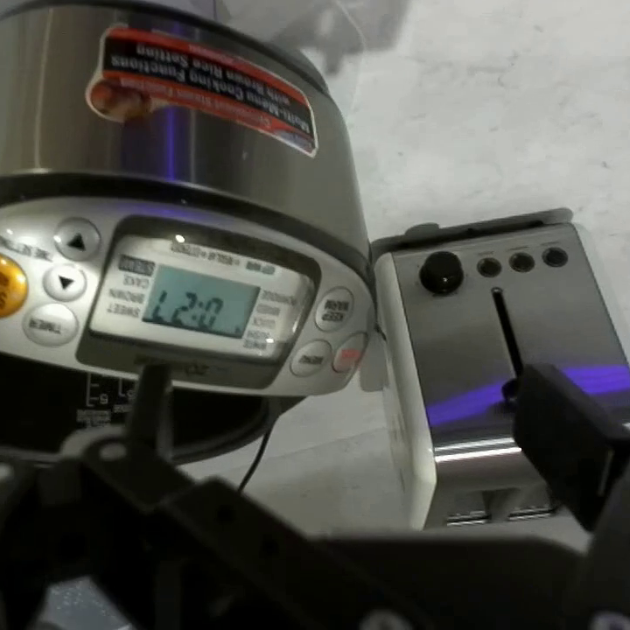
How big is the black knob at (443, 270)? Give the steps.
True span ~ 2.9 cm
Edges: (433, 292), (452, 254)
Span in the image = sqrt((452 - 433)**2 + (292 - 254)**2) = 42 px
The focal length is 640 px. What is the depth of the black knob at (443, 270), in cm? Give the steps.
Depth = focal length * true span / span in the image = 640 * 2.9 / 42 = 44.2 cm
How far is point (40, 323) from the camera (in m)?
0.230
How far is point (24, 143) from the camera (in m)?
0.226
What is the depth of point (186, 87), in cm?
24.9
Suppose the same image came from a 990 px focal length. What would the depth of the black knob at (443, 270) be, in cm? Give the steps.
Depth = focal length * true span / span in the image = 990 * 2.9 / 42 = 68.4 cm
